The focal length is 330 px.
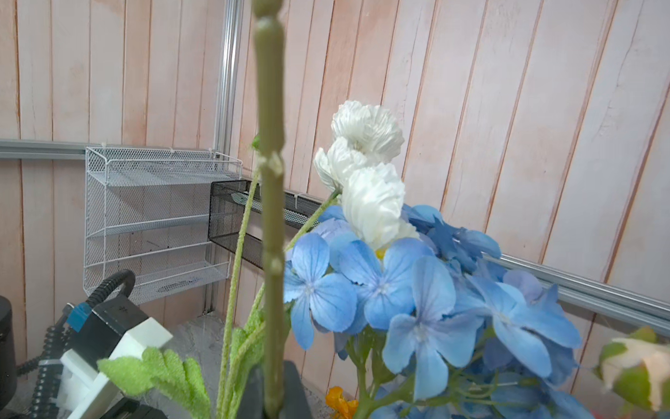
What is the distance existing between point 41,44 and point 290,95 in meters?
0.502

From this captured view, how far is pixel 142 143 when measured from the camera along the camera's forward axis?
2.237 feet

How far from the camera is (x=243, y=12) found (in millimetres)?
787

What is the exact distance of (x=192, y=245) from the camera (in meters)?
0.748

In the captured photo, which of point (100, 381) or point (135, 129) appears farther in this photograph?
point (135, 129)

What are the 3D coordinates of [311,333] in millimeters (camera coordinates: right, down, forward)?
(-12, 53, 150)

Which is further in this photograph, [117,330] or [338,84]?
[338,84]

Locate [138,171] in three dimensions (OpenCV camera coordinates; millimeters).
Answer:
(-407, -74, 600)

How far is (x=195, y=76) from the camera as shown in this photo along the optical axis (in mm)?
757

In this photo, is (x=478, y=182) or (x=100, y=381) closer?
(x=100, y=381)

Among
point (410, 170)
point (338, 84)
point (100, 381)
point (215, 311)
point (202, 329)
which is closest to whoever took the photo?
point (100, 381)

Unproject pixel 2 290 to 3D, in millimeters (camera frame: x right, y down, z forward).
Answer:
(-642, 151, 514)

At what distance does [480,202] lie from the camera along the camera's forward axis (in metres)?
0.572

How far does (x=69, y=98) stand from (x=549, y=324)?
763 mm

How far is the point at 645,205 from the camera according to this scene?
480 mm

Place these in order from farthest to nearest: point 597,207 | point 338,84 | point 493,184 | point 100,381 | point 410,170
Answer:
point 338,84 → point 410,170 → point 493,184 → point 597,207 → point 100,381

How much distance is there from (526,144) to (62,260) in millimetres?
872

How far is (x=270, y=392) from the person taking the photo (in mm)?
72

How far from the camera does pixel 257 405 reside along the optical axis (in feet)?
0.244

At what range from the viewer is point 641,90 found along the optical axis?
474mm

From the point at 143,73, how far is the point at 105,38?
0.095 m

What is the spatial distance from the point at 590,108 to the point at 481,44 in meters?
0.168

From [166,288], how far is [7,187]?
14.34 inches
